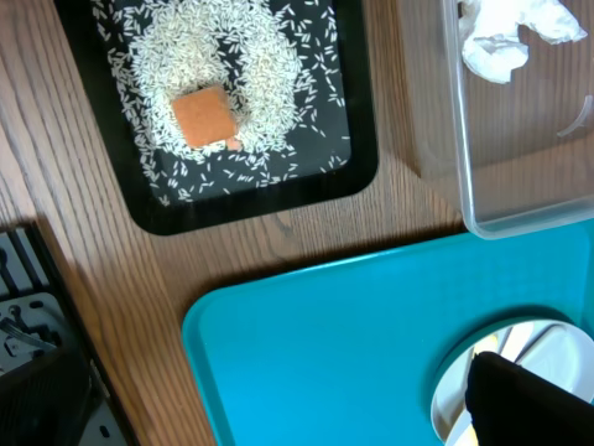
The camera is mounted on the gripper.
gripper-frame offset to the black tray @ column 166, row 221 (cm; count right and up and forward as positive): -9.0, -6.9, 22.2
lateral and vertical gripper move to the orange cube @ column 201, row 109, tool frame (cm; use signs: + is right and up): -5.4, 2.0
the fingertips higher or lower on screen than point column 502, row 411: higher
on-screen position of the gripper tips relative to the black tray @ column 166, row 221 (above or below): below
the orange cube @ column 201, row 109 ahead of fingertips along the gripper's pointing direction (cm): 21.7
